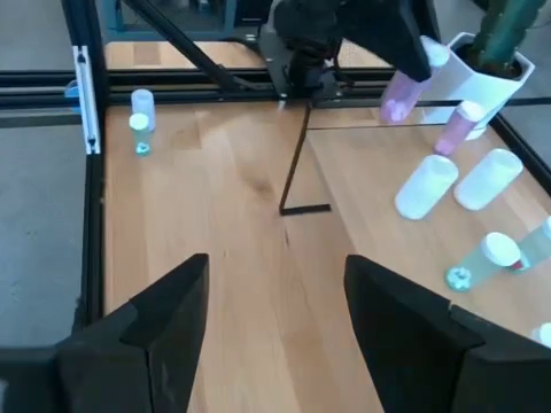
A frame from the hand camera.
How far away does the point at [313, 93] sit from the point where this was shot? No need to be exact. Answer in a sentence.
The estimated depth of the point at [313, 93] from the camera is 68 cm.
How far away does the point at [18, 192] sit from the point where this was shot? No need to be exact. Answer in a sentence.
The estimated depth of the point at [18, 192] from the camera is 132 cm.
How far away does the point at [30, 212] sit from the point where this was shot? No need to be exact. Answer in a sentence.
The estimated depth of the point at [30, 212] from the camera is 128 cm.
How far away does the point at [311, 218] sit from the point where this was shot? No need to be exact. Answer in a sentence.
The estimated depth of the point at [311, 218] from the camera is 54 cm.
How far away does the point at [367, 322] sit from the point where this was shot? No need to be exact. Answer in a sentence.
The estimated depth of the point at [367, 322] from the camera is 10 cm.
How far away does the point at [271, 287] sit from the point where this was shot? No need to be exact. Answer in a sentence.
The estimated depth of the point at [271, 287] from the camera is 46 cm.
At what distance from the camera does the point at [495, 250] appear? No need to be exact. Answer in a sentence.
The picture puts the point at [495, 250] at a depth of 29 cm.
